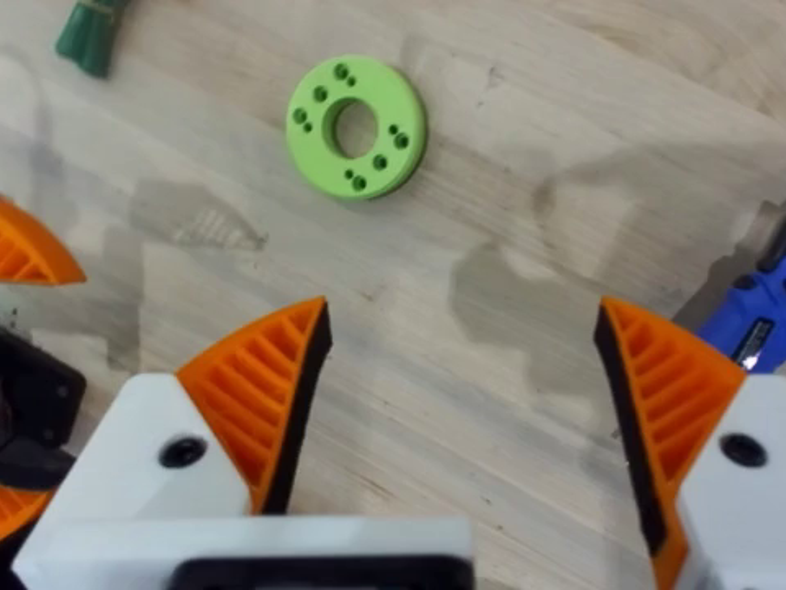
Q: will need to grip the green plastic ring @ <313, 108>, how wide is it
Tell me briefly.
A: Looks like 9.0 cm.
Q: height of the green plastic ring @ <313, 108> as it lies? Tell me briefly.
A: I'd say 2.2 cm.
